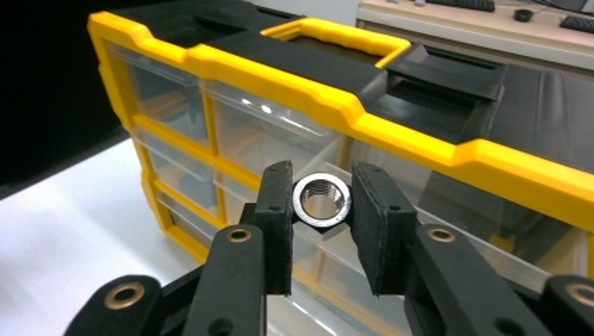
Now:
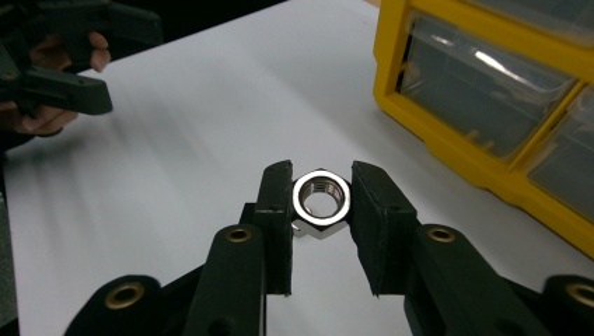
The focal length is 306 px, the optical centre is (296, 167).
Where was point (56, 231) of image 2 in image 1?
out of view
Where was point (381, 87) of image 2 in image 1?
[161, 224]
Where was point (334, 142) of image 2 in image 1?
[133, 268]
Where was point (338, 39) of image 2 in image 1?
hidden
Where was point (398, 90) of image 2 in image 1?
[174, 224]
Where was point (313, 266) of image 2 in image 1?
out of view
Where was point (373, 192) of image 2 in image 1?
on the gripper
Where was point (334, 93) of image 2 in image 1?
[138, 227]
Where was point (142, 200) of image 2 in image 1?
out of view
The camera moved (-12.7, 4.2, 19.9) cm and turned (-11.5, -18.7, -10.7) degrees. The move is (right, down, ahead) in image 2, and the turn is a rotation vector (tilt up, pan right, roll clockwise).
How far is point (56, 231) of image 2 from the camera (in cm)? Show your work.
Match in image 1: out of view, so can't triangulate
Depth ≈ 24.5 cm
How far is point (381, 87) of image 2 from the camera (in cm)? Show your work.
Match in image 1: (161, 224)
Lens distortion: small
Corrected for the turn = (161, 224) rotated by (11.5, 18.7, 10.7) degrees = (267, 145)
Shift in x = 267 - 381 = -114 px
Pixels from centre = 267 - 296 = -29 px
Depth = (focal length × move right - pixels from centre × move ahead) / shift = (306 × (-12.7) - (-29) × 19.9) / (-114) = (-3886.2 - (-577.1)) / (-114) = -3309.1 / (-114) = 29.0 cm
